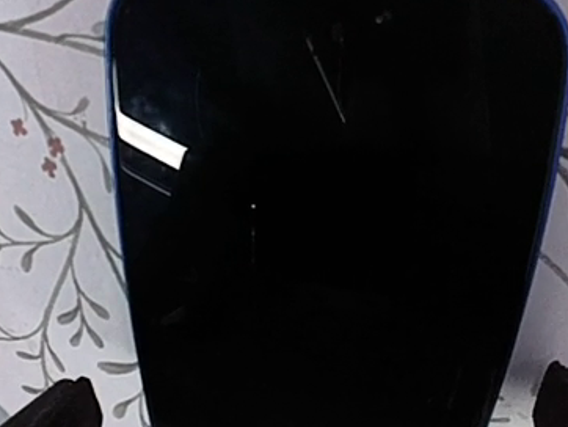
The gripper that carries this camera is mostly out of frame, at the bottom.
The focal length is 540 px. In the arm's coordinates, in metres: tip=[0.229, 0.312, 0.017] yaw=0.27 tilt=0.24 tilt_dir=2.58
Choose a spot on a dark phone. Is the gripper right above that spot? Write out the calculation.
Dark phone: at (334, 137)
Spot straight below the gripper: (316, 404)
Offset right in the picture ≈ 0.004 m
Offset up in the picture ≈ 0.054 m
Picture right, in the arm's axes = (cos(yaw), sin(yaw)) = (cos(0.27), sin(0.27)) = (0.964, 0.267)
Picture up, in the arm's axes = (-sin(yaw), cos(yaw)) = (-0.267, 0.964)
Move = offset right × picture right + offset up × picture up = 0.004 × (0.964, 0.267) + 0.054 × (-0.267, 0.964) = (-0.011, 0.053) m
New position = tip + move = (0.229, 0.312) + (-0.011, 0.053) = (0.218, 0.365) m
Distance to move = √((-0.011)² + 0.053²) = 0.054 m
Lined up (within 0.02 m)? 0.054 ≥ 0.02, so no
